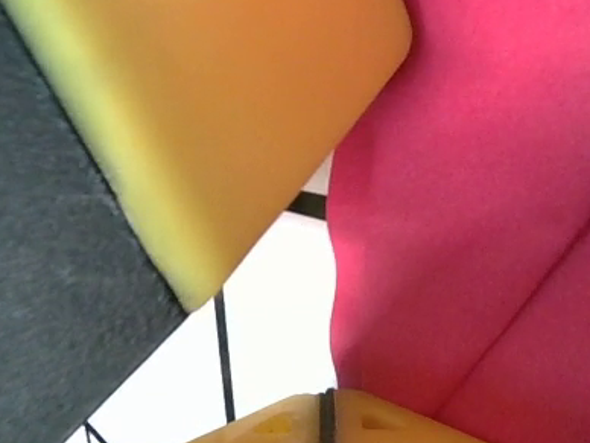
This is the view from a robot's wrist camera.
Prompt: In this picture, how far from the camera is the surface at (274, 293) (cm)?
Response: 10.5 cm

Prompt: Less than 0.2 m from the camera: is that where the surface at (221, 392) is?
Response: yep

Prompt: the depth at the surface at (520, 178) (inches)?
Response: 2.4 in

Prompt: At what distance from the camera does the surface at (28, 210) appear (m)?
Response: 0.047 m

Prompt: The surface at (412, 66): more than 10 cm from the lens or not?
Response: nope

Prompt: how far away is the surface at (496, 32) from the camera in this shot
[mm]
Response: 59 mm

